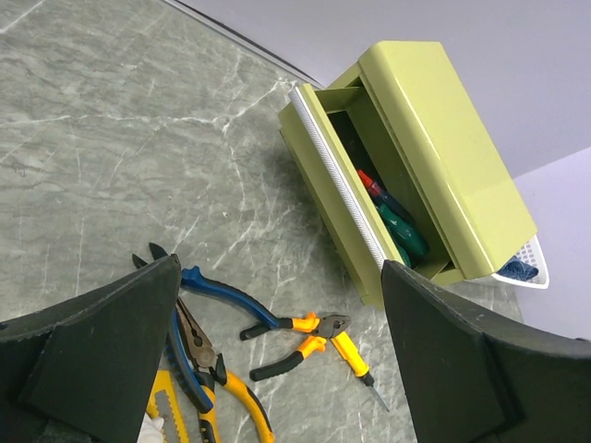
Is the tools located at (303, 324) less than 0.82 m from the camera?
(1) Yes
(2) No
1
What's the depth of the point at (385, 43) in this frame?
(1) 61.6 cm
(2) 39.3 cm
2
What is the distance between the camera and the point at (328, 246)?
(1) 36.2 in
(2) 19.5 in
2
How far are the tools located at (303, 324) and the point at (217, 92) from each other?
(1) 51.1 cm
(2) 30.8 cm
2
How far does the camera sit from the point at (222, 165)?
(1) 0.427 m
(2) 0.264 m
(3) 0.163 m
1
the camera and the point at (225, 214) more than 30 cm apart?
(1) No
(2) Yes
2
